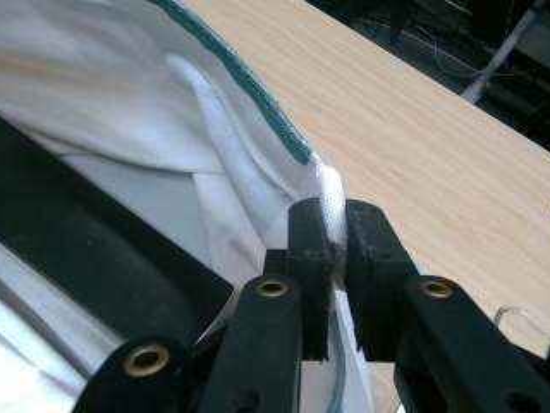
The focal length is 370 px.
depth to the point at (90, 215) (centimetres) ... 19
the point at (341, 45) distance from the point at (545, 109) (centimetres) ... 86
sensor-to-point at (181, 147) distance (centimetres) ... 26
camera range to the point at (545, 109) (centimetres) ... 97
the point at (129, 253) camera depth (centimetres) ... 18
